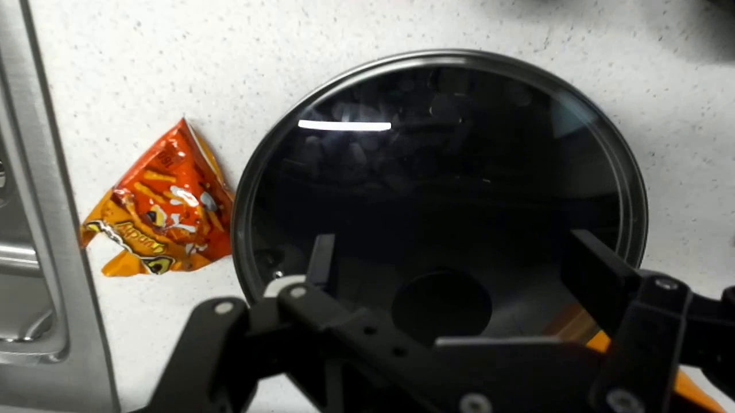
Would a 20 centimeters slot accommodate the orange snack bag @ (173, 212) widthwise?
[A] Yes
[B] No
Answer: A
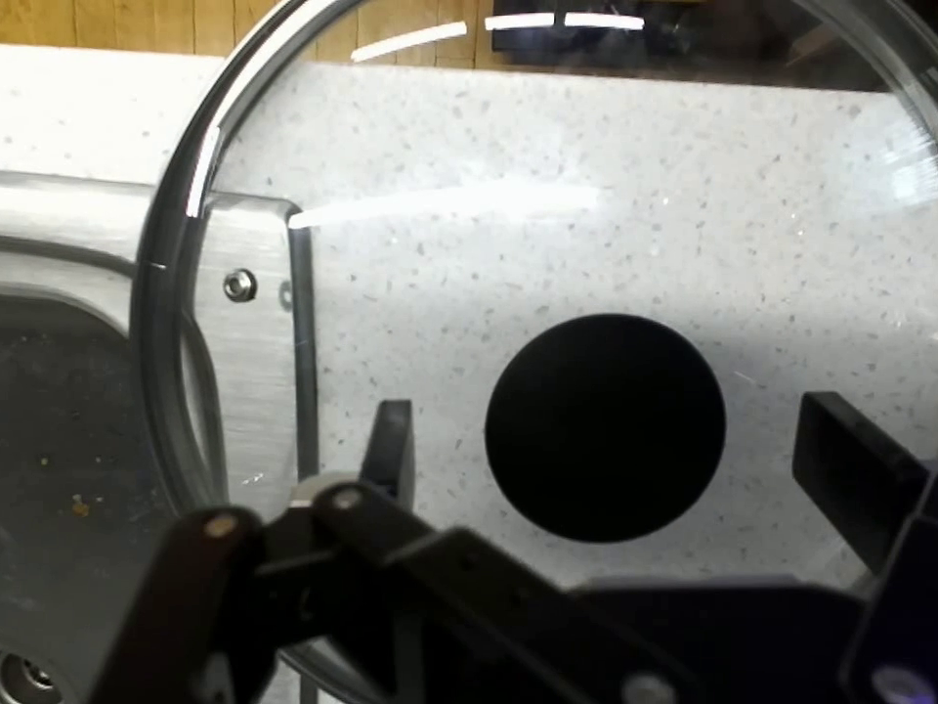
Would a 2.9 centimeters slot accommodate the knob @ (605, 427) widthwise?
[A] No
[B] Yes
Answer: A
